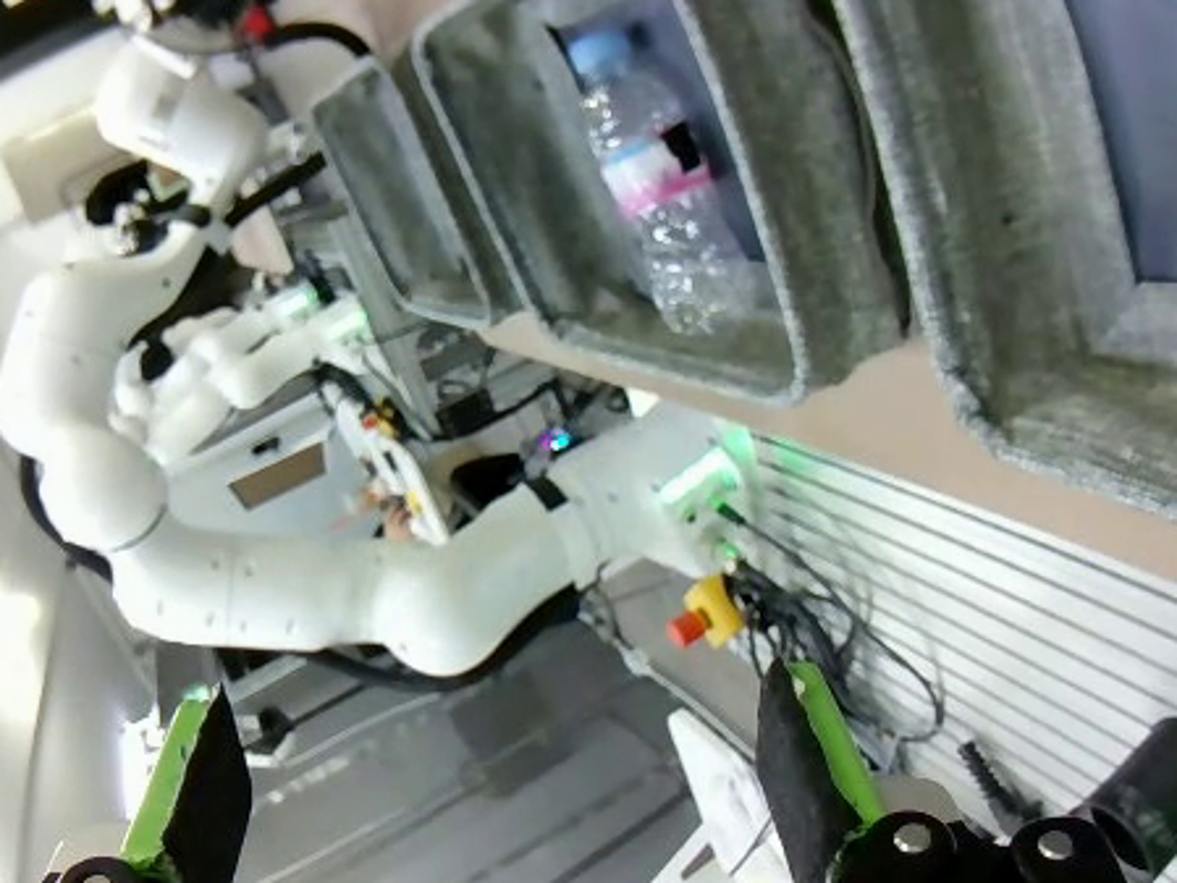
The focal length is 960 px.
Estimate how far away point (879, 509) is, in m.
0.746
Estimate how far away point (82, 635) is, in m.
4.892
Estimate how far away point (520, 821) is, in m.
3.958
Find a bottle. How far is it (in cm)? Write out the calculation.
Location: (693, 260)
Edges: (593, 35), (721, 328)
Size in the image = √((721 − 593)² + (328 − 35)²) = 320 px
Actual size ≈ 17.3 cm
Distance = focal length × actual size ÷ size in the image = 960 × 17.3 ÷ 320 = 51.9 cm
